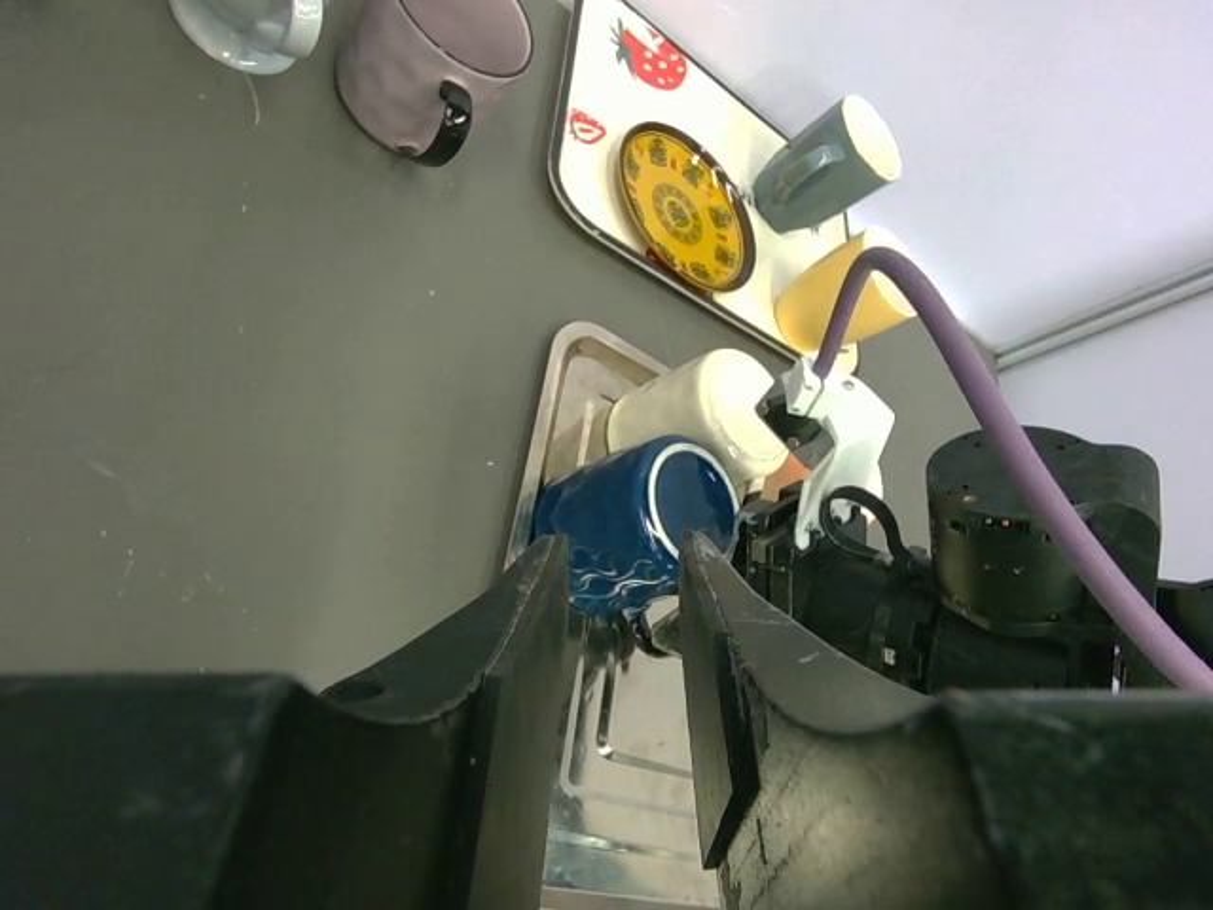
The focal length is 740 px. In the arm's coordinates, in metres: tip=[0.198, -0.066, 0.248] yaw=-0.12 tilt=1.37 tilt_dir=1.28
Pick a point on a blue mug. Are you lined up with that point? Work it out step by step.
Blue mug: at (626, 510)
Going straight down, the gripper lands at: (275, 682)
Gap right in the image ~ 0.130 m
Gap up in the image ~ 0.086 m
Image right, in the arm's axes = (cos(yaw), sin(yaw)) = (cos(-0.12), sin(-0.12)) = (0.993, -0.120)
Image up, in the arm's axes = (-sin(yaw), cos(yaw)) = (0.120, 0.993)
Move = gap right * image right + gap up * image up = 0.130 * (0.993, -0.120) + 0.086 * (0.120, 0.993) = (0.139, 0.070) m
Target = tip + move = (0.198, -0.066) + (0.139, 0.070) = (0.337, 0.004) m
Length of the move = sqrt(0.139**2 + 0.070**2) = 0.156 m
Lined up (within 0.02 m)? 0.156 >= 0.02, so no
